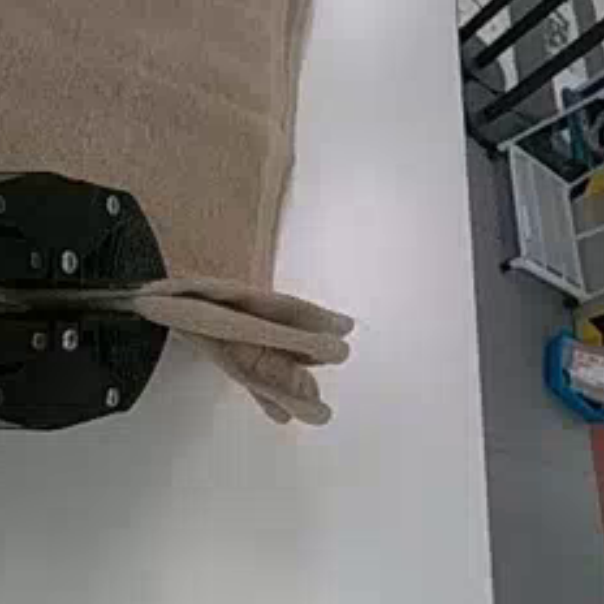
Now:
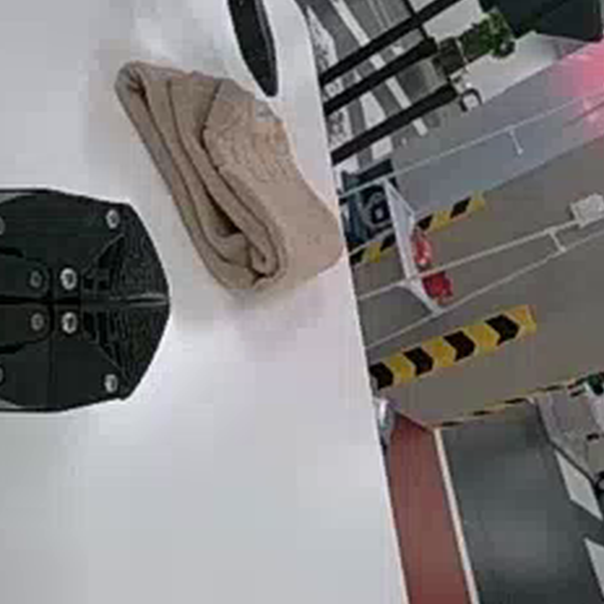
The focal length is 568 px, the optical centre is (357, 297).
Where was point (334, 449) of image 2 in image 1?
[370, 528]
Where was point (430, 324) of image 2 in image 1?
out of view
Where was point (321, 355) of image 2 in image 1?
[374, 363]
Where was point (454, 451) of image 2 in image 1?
out of view
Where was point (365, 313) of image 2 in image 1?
[589, 255]
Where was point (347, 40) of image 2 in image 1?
out of view
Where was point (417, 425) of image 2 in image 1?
out of view
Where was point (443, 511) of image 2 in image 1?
out of view
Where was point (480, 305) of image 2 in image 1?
out of view
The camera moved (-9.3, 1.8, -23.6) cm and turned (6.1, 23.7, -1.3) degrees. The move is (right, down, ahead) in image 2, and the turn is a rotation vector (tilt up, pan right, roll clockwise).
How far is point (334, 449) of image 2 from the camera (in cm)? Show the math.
In image 1: (370, 528)
Lens distortion: small
Corrected for the turn = (370, 528) rotated by (-6.1, -23.7, 1.3) degrees = (109, 624)
Disparity in x = 109 - 334 = -225 px
Pixels from centre = 109 - 357 = -248 px
Depth = (focal length * move right - pixels from centre * move ahead) / disparity = (568 * (-9.3) - (-248) * (-23.6)) / (-225) = (-5282.4 - 5852.8) / (-225) = -11135.2 / (-225) = 49.5 cm
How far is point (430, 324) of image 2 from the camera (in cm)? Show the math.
In image 1: out of view, so can't triangulate
Estimated depth: about 239.3 cm
